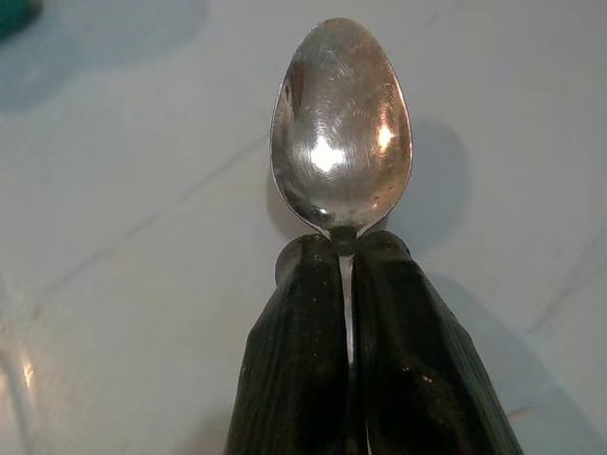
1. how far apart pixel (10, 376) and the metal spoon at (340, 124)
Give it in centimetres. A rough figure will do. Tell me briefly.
Estimated: 12 centimetres.
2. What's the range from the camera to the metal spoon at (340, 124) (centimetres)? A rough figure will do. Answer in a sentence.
I'd estimate 11 centimetres.
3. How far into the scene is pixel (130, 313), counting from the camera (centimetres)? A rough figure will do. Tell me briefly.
Roughly 11 centimetres.
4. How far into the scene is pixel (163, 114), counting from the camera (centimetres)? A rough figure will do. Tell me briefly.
Roughly 16 centimetres.
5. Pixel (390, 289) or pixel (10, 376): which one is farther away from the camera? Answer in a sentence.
Pixel (10, 376) is more distant.
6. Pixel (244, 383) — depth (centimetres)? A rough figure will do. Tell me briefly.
6 centimetres or so.
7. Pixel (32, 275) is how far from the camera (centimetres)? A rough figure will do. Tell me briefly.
Roughly 12 centimetres.
